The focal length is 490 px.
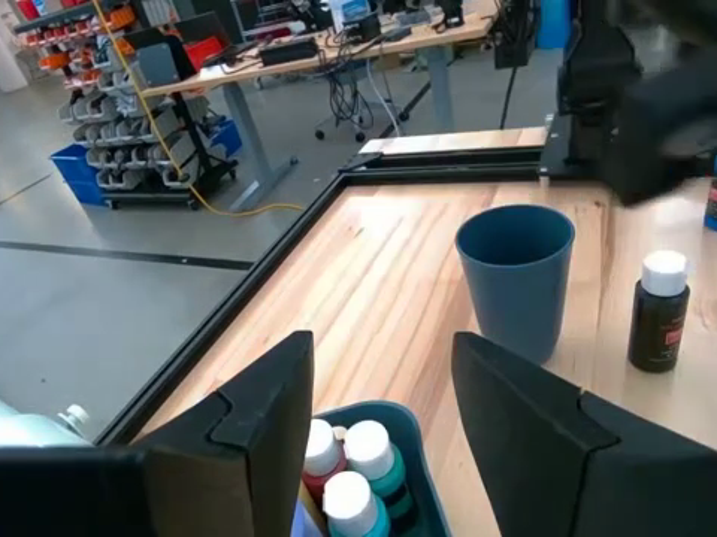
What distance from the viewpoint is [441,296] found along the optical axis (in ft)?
1.77

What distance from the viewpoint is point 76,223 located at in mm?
3586

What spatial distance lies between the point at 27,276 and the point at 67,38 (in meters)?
1.51

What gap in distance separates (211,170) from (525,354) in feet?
10.67

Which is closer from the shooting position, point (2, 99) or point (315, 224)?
point (315, 224)

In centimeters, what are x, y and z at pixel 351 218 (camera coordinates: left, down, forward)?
(1.1, -7.6, 73.7)

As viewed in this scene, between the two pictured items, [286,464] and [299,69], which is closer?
[286,464]

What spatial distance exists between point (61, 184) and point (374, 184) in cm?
468.3

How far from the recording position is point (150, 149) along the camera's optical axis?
3.16 m

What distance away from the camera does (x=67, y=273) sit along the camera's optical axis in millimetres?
2933

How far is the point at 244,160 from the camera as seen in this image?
3.69 meters

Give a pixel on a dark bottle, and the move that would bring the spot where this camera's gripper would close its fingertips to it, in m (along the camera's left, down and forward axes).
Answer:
(660, 311), offset (-0.215, 0.011, 0.250)

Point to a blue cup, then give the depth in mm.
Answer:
(516,279), 354 mm

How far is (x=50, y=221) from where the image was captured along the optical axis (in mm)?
3754

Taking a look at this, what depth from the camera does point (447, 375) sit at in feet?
1.46

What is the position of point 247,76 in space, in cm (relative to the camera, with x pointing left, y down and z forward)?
(55.5, -95.5, 238.7)

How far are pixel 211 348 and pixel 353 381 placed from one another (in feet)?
0.63

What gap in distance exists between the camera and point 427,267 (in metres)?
0.59
